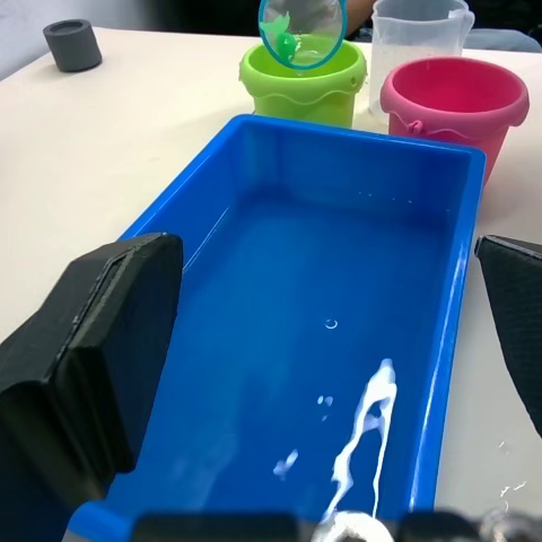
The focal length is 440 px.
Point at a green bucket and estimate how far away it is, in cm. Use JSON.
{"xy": [318, 95], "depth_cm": 37.1}
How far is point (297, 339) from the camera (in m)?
0.27
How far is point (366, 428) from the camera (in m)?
0.23
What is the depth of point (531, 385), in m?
0.08
